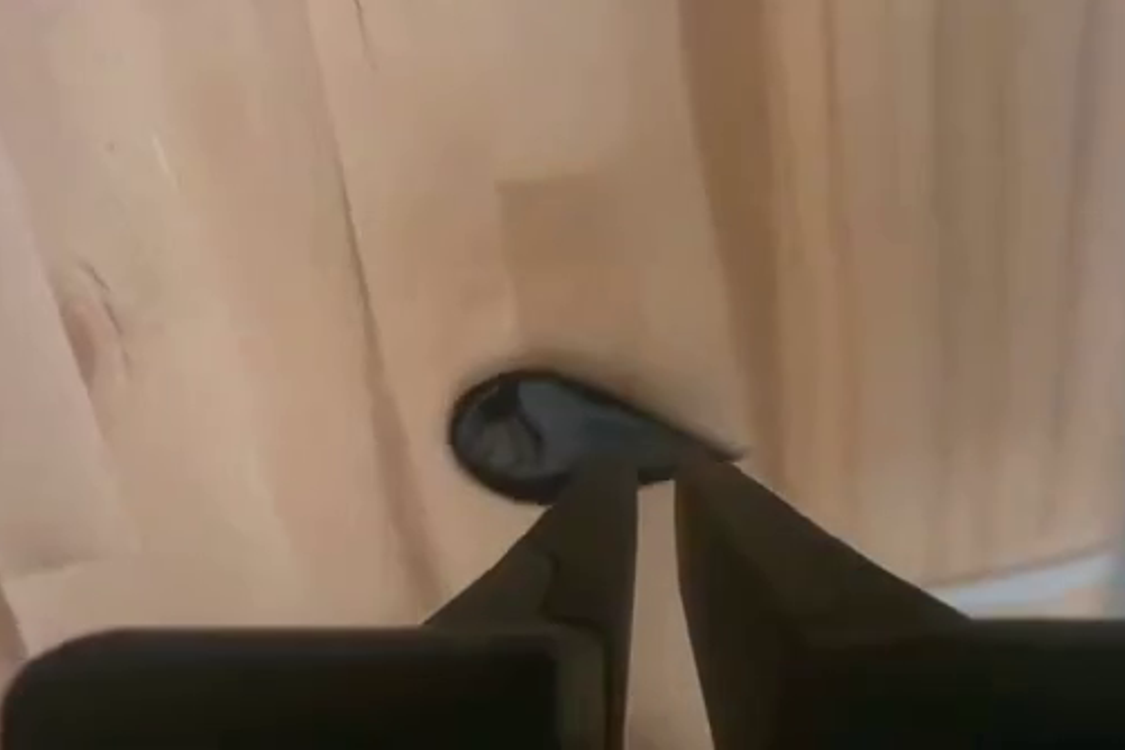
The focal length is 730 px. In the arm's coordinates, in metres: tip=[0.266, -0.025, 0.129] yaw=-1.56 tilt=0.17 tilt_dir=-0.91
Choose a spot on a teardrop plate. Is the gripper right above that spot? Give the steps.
Teardrop plate: at (531, 432)
Spot straight below the gripper: (563, 297)
Gap right in the picture ≈ -0.011 m
Gap up in the picture ≈ -0.046 m
Picture right, in the arm's axes = (cos(yaw), sin(yaw)) = (cos(-1.56), sin(-1.56)) = (0.011, -1.000)
Picture up, in the arm's axes = (-sin(yaw), cos(yaw)) = (1.000, 0.011)
Move = gap right · picture right + gap up · picture up = -0.011 · (0.011, -1.000) + (-0.046) · (1.000, 0.011) = (-0.046, 0.010) m
Goal = tip + move = (0.266, -0.025) + (-0.046, 0.010) = (0.220, -0.015) m
Length of the move = √((-0.046)² + 0.010²) = 0.047 m
Lined up (within 0.02 m)? 0.047 ≥ 0.02, so no
